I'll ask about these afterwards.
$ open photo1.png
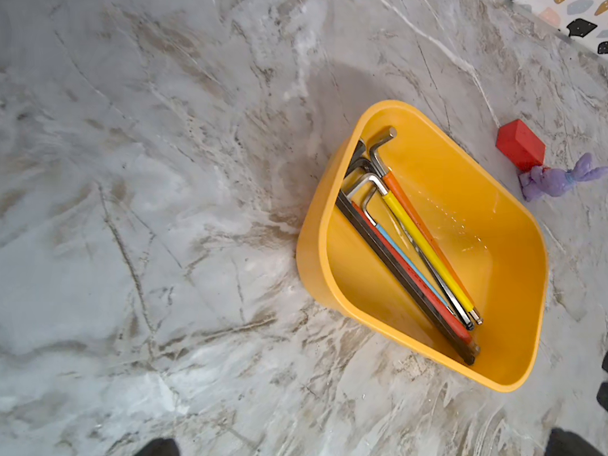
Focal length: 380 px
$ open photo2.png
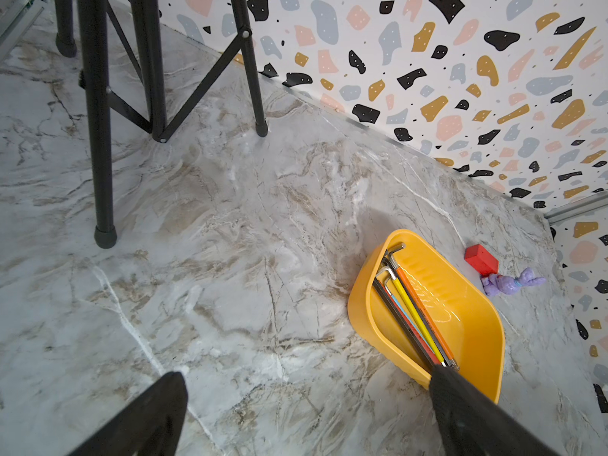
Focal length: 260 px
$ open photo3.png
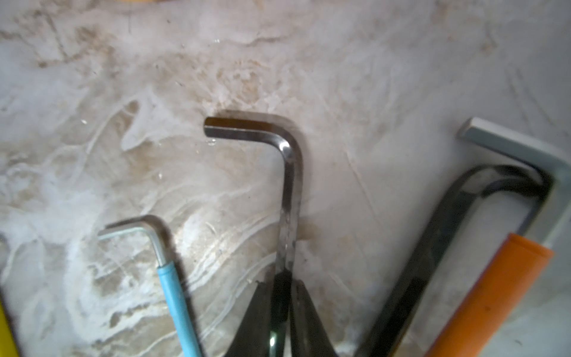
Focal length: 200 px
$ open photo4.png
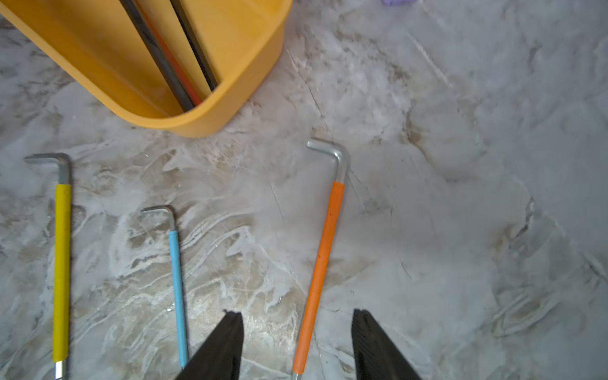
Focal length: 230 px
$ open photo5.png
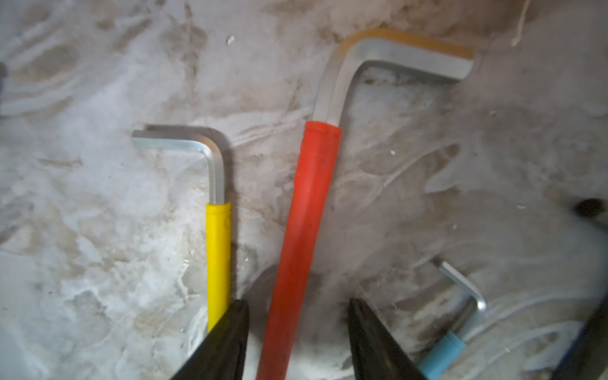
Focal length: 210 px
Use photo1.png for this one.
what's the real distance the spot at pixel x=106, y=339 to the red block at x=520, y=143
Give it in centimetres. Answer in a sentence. The real-world distance between the spot at pixel x=106, y=339 and the red block at x=520, y=143 is approximately 43.0 cm.
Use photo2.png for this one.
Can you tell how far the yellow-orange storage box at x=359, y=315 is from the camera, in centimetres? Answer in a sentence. The range from the camera to the yellow-orange storage box at x=359, y=315 is 32.1 cm.
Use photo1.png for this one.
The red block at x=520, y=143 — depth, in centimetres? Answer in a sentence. Relative to the camera, the red block at x=520, y=143 sits at a depth of 41.2 cm.
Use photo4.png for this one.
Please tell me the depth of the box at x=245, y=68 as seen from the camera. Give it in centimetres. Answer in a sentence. The estimated depth of the box at x=245, y=68 from the camera is 15.6 cm.
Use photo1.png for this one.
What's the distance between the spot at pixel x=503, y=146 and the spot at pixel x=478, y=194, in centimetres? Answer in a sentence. A string stretched from the spot at pixel x=503, y=146 to the spot at pixel x=478, y=194 would measure 12.9 cm.
